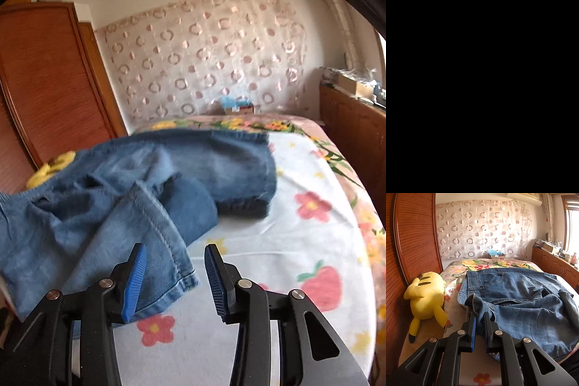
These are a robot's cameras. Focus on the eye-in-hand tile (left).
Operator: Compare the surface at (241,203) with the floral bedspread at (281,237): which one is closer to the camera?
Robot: the floral bedspread at (281,237)
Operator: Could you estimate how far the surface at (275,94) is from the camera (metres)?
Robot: 1.605 metres
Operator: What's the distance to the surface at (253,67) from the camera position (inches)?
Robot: 59.2 inches
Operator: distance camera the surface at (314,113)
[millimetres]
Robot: 1588 millimetres
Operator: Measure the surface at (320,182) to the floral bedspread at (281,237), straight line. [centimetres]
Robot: 12.1 centimetres
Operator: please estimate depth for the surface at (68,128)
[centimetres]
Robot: 89.0 centimetres
